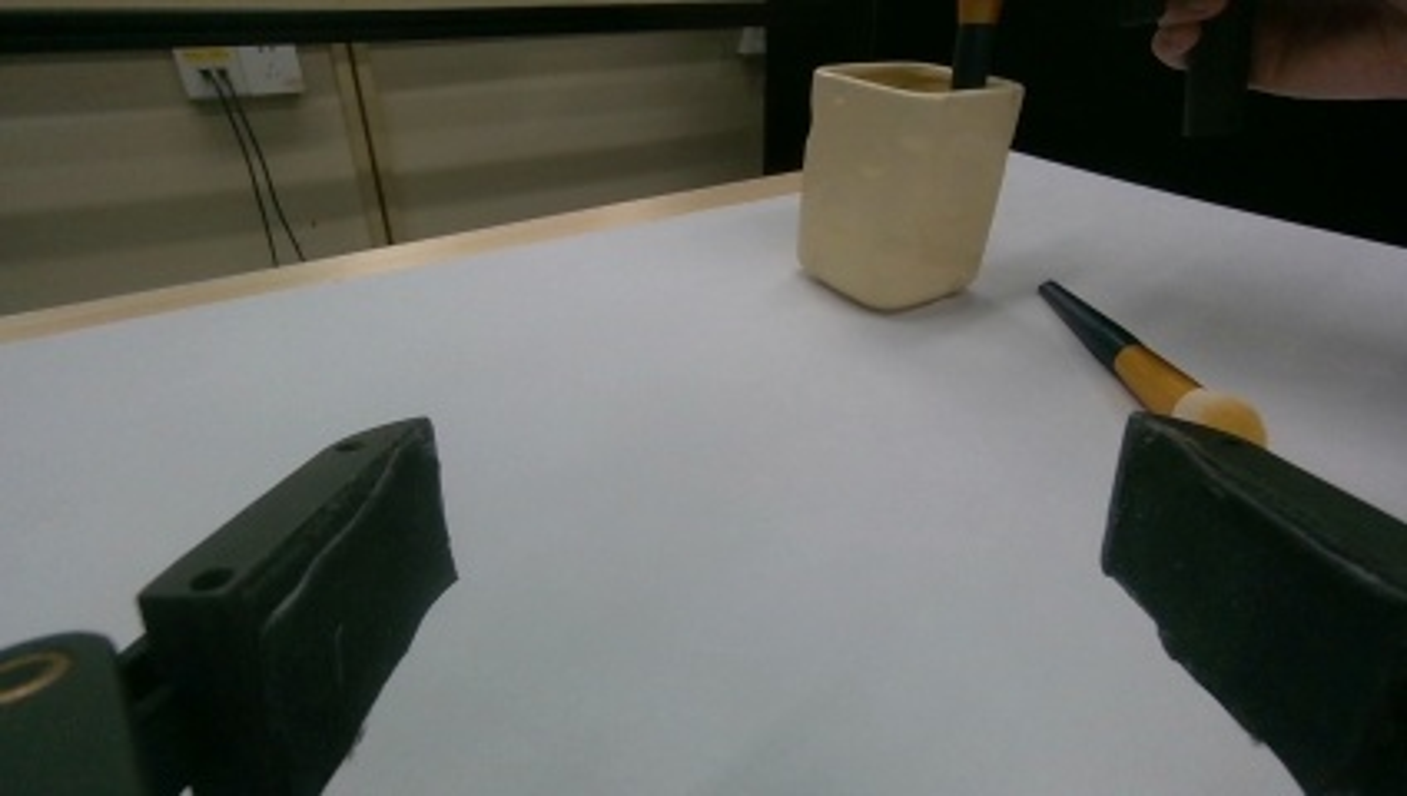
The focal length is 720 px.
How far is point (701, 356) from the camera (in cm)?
32.9
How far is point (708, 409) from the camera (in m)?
0.293
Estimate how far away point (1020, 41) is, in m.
1.020
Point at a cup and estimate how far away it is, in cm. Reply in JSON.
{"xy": [904, 157], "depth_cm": 32.6}
